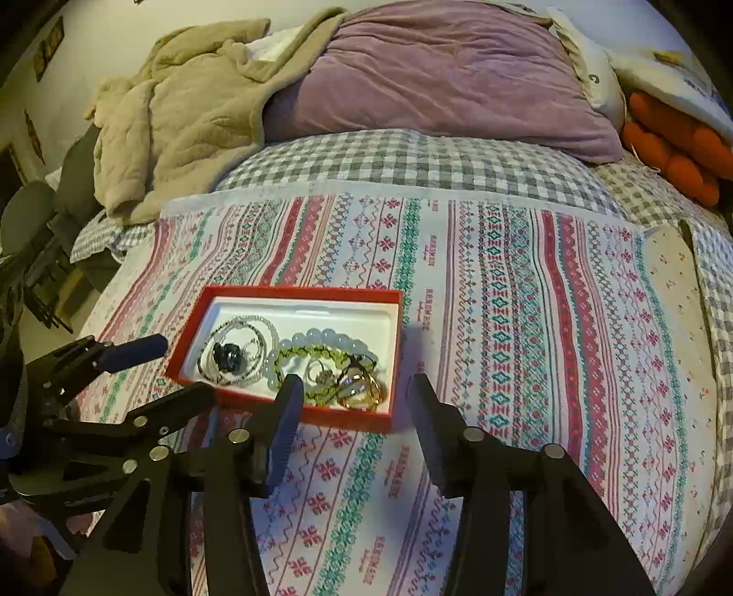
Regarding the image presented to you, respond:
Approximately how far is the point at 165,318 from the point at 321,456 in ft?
0.950

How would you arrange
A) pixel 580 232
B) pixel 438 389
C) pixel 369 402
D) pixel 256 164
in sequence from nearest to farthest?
pixel 369 402 < pixel 438 389 < pixel 580 232 < pixel 256 164

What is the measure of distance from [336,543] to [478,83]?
79.2cm

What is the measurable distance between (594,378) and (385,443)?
0.213 metres

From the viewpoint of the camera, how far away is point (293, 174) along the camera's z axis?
433mm

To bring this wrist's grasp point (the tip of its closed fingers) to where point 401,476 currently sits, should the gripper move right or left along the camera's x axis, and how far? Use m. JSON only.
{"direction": "right", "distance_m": 0.033}

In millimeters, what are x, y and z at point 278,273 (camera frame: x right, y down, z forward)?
(-101, -44, 342)

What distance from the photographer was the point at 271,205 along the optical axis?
40.3 centimetres

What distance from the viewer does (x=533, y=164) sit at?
0.372m

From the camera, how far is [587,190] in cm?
32.4

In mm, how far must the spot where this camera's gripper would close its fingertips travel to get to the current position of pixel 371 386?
65

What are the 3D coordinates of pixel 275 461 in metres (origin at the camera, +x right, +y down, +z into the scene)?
(-0.024, 0.044, 0.070)

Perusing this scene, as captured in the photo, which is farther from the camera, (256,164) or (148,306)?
(256,164)

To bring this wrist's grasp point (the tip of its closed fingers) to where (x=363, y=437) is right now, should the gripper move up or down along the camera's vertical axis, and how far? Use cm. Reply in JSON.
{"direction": "down", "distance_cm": 7.3}

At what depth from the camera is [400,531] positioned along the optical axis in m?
0.162

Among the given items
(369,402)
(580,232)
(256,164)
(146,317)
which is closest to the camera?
(369,402)

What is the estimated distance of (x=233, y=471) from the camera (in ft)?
0.196

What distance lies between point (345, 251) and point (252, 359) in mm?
170

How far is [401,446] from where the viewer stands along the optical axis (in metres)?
0.209

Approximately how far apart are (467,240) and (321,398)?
0.814ft

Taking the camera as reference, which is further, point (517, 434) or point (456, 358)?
point (456, 358)

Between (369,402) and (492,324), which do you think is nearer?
(369,402)

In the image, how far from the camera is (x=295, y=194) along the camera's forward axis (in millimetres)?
399

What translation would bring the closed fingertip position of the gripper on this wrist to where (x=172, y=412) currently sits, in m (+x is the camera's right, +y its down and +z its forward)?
(-0.109, 0.024, 0.001)

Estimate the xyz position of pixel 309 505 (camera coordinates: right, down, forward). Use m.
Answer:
(-0.040, 0.161, 0.187)

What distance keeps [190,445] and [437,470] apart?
26.3 cm

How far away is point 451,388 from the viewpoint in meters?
0.230
